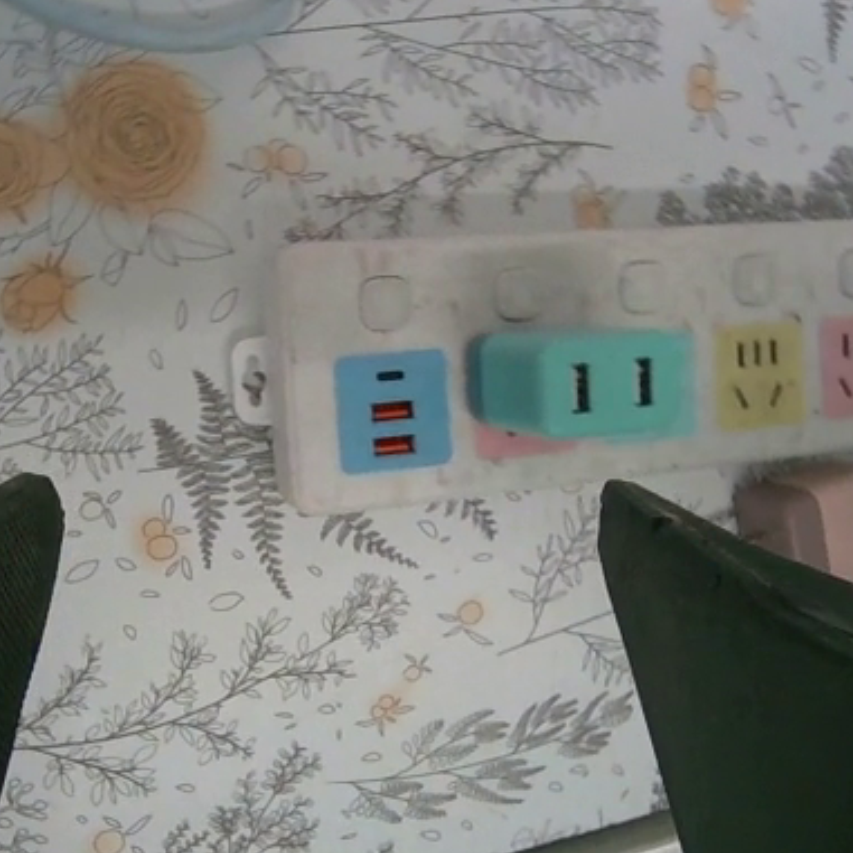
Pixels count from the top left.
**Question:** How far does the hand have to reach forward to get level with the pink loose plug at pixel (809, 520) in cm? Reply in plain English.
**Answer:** 7.7 centimeters more.

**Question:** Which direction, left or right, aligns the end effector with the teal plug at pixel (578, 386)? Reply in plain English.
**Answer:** Should be right.

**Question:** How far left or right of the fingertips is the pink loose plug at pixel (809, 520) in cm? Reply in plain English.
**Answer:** Probably 16.5 centimeters to the right.

